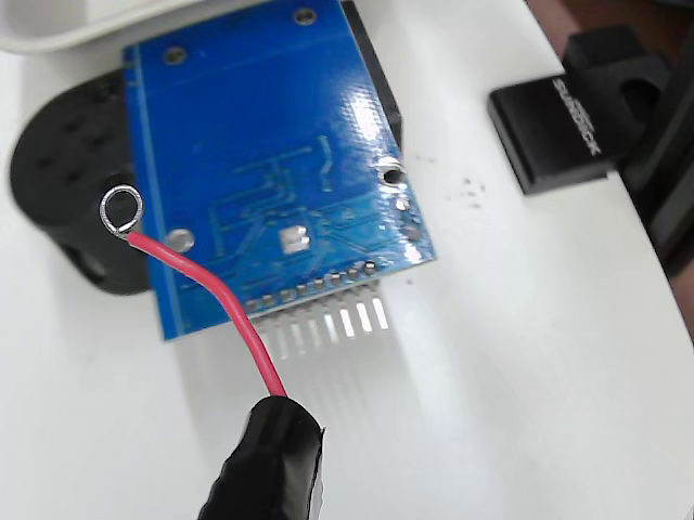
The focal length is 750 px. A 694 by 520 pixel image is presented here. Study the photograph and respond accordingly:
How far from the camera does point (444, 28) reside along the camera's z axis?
1.171 ft

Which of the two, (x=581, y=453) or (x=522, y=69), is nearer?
(x=581, y=453)

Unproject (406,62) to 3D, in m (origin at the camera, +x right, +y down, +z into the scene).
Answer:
(0.019, -0.097, 0.349)

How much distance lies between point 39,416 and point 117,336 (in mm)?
52

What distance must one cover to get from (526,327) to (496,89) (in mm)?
110

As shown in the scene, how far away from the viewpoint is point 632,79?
31.9 cm

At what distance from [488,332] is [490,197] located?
6.1 cm

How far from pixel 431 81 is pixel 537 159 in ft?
0.223

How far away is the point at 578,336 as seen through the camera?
0.967 feet

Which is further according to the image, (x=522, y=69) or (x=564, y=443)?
(x=522, y=69)

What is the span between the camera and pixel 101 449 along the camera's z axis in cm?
28.2

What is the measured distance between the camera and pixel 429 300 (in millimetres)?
303

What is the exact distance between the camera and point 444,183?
32.3 cm

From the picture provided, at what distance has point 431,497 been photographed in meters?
0.273

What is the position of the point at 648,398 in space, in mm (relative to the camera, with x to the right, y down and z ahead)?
(116, 56, 283)

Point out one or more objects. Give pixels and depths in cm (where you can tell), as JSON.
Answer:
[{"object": "black sleeve", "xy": [267, 462]}, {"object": "blue circuit board", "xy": [267, 151]}, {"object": "white tabletop", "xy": [509, 356], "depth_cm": 29.3}]

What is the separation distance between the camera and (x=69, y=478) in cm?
27.7
